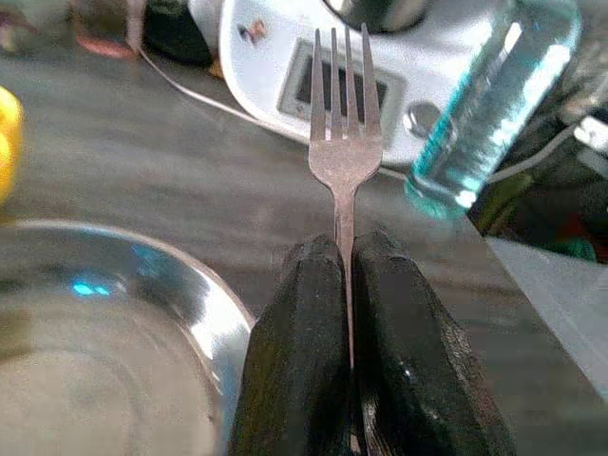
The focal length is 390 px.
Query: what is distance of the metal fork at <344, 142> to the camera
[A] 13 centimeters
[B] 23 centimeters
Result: A
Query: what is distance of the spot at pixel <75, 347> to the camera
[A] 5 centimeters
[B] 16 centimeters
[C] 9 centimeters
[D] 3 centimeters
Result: B
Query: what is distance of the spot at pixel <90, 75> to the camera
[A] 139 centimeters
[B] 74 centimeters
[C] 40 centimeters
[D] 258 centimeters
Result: C
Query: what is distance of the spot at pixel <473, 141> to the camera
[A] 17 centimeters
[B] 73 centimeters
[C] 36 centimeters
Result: C
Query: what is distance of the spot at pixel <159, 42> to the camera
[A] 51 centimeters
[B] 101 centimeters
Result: A
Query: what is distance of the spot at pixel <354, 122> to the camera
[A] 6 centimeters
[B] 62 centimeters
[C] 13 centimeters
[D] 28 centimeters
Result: C
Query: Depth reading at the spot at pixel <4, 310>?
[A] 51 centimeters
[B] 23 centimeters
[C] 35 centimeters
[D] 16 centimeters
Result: D
